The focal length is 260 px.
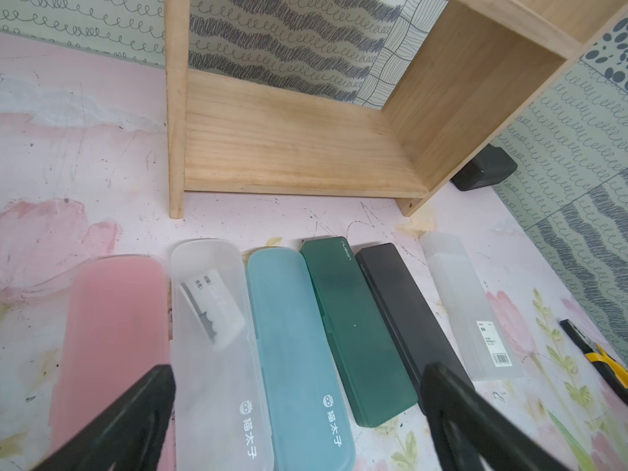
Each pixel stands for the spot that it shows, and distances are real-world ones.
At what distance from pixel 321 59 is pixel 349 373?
21.88 inches

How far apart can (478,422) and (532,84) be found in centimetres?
38.8

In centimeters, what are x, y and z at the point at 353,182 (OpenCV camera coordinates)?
(5.4, -7.1, 37.8)

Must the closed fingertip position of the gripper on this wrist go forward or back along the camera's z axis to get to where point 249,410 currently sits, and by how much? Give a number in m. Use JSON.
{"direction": "forward", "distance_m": 0.134}

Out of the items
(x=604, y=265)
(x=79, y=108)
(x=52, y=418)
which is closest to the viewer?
(x=52, y=418)

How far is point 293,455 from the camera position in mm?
227

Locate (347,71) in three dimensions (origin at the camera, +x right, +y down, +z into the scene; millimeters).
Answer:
(74, -348, 594)

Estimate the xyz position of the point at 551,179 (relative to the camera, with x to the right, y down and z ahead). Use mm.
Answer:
(570, -126, 670)

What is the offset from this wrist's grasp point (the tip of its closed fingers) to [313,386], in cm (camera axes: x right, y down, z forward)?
(0.4, 9.0, 16.6)

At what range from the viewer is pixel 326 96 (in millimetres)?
630

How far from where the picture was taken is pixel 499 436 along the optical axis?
6.7 cm

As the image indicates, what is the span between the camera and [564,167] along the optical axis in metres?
0.647

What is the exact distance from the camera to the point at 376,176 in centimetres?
40.9

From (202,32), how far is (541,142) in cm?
80.5

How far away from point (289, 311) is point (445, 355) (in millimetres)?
203

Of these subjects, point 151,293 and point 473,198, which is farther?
point 473,198

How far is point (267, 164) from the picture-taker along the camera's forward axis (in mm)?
327

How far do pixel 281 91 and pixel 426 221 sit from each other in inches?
13.51

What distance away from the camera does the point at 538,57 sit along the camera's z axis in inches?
12.39

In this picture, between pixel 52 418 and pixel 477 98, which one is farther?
pixel 477 98

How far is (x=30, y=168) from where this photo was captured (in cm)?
27.0

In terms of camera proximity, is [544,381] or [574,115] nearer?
[544,381]

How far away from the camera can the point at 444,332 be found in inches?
15.53

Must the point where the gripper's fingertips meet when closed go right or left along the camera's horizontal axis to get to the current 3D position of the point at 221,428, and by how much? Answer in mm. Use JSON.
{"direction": "left", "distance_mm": 71}

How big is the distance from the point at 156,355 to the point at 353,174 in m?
0.312

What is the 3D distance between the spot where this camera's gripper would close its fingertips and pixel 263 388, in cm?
17.7

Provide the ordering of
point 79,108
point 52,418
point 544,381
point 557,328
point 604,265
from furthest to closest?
point 604,265
point 557,328
point 544,381
point 79,108
point 52,418
